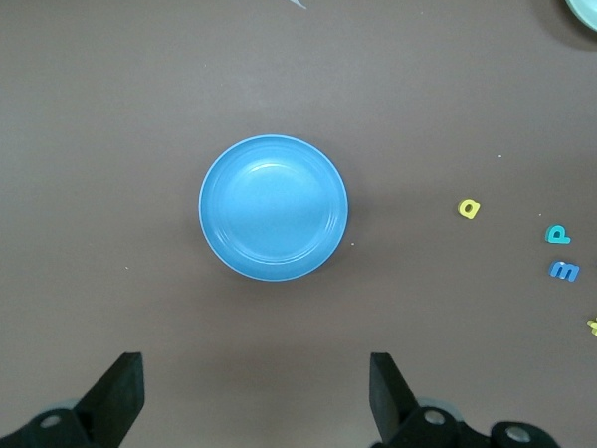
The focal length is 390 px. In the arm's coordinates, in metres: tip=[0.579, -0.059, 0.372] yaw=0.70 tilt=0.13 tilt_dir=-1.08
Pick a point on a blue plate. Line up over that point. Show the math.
Blue plate: at (273, 198)
Going straight down, the gripper lands at: (281, 201)
Offset right in the picture: about -0.011 m
Offset up in the picture: about 0.004 m
Picture right, in the arm's axes = (cos(yaw), sin(yaw)) = (cos(0.70), sin(0.70)) = (0.765, 0.644)
Picture up, in the arm's axes = (-sin(yaw), cos(yaw)) = (-0.644, 0.765)
Move = offset right * picture right + offset up * picture up = -0.011 * (0.765, 0.644) + 0.004 * (-0.644, 0.765) = (-0.011, -0.004) m
New position = tip + move = (0.579, -0.059) + (-0.011, -0.004) = (0.568, -0.063) m
Length of the move = sqrt((-0.011)^2 + (-0.004)^2) = 0.012 m
Lined up before the move (within 0.02 m)? 0.012 < 0.02, so yes
